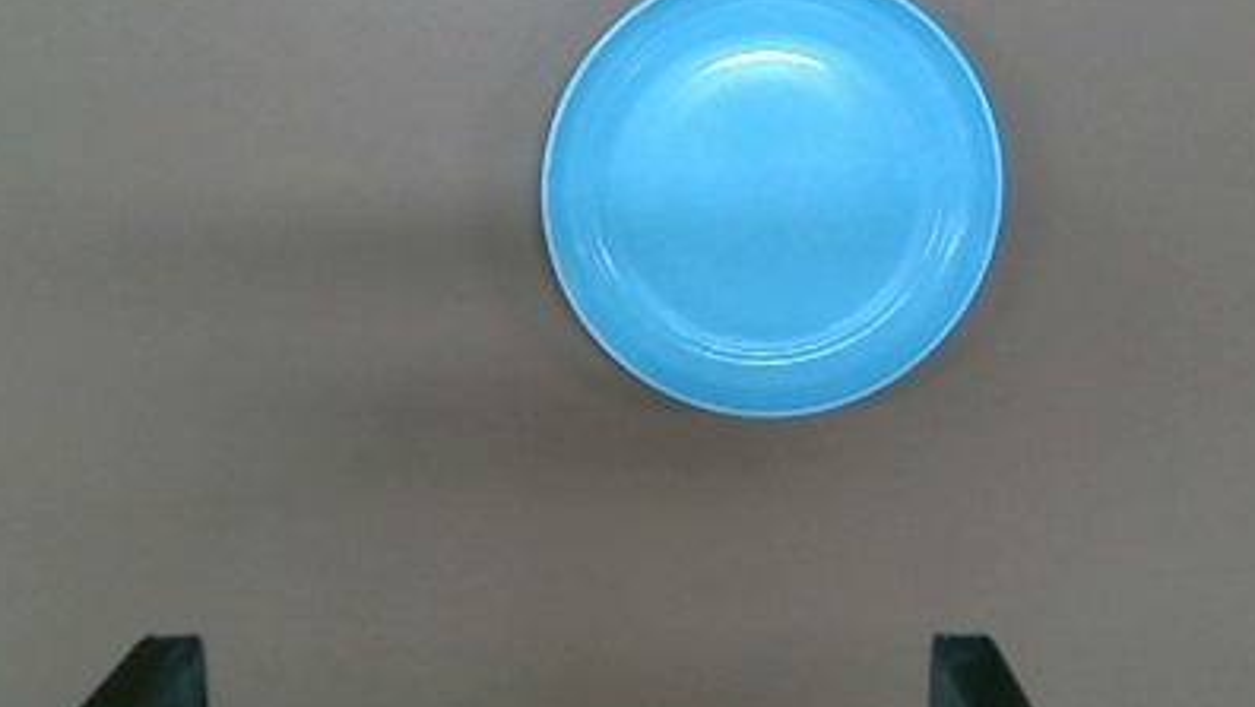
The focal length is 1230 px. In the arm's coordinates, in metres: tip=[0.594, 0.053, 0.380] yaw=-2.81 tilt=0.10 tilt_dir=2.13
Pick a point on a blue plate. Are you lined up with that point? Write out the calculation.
Blue plate: pixel (771, 169)
Spot straight below the gripper: (606, 181)
Error right in the image ≈ 0.073 m
Error up in the image ≈ 0.002 m
Image right, in the arm's axes = (cos(yaw), sin(yaw)) = (cos(-2.81), sin(-2.81)) = (-0.946, -0.326)
Image up, in the arm's axes = (-sin(yaw), cos(yaw)) = (0.326, -0.946)
Move = error right × image right + error up × image up = 0.073 × (-0.946, -0.326) + 0.002 × (0.326, -0.946) = (-0.068, -0.026) m
Target = tip + move = (0.594, 0.053) + (-0.068, -0.026) = (0.526, 0.027) m
Length of the move = √((-0.068)² + (-0.026)²) = 0.073 m
Lined up (within 0.02 m)? 0.073 ≥ 0.02, so no
